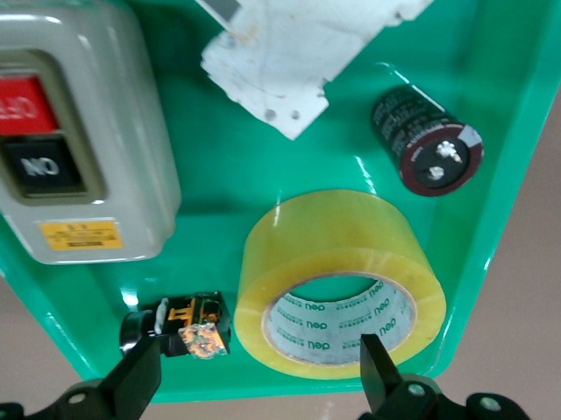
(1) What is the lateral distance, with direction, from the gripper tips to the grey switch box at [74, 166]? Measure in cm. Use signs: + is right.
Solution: -6.4
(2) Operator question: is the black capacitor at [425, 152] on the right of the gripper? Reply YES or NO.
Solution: YES
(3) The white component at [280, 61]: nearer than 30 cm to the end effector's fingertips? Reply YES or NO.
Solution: YES
